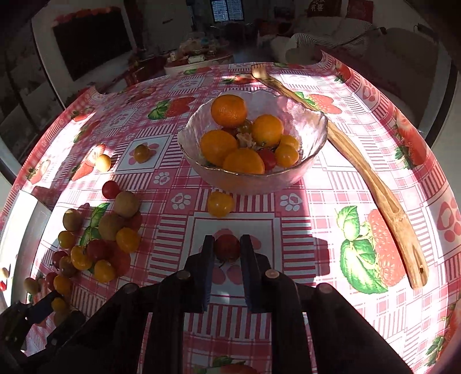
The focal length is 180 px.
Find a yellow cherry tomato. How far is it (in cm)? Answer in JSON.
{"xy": [219, 203], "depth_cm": 13.2}
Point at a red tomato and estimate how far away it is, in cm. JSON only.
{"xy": [111, 188], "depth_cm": 16.1}
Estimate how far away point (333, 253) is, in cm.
11.2
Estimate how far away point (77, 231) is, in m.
0.152
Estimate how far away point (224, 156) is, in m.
0.146
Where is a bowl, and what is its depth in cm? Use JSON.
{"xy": [303, 124], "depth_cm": 15.2}
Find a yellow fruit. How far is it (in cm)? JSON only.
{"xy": [244, 160], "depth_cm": 12.9}
